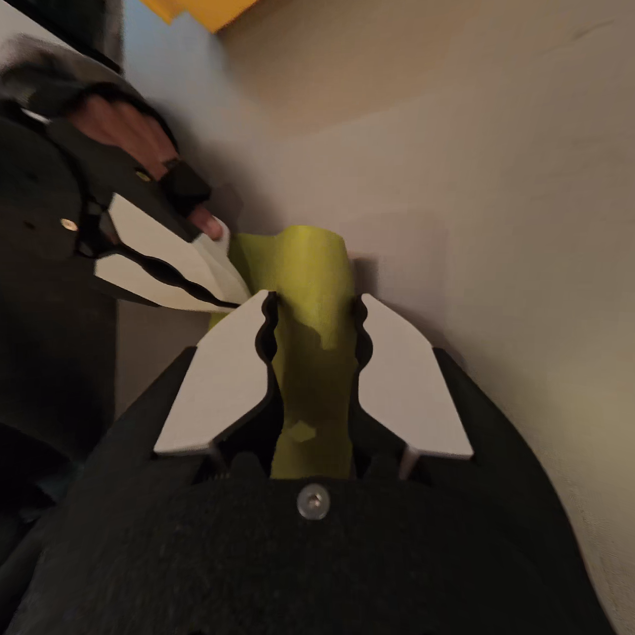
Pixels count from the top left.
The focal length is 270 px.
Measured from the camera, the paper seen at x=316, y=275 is 131 mm away.
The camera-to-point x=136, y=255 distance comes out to 159 mm.
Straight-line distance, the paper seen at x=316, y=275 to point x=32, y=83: 240 mm.
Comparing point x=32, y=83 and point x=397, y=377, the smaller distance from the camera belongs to point x=397, y=377.
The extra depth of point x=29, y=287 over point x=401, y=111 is 127 mm.
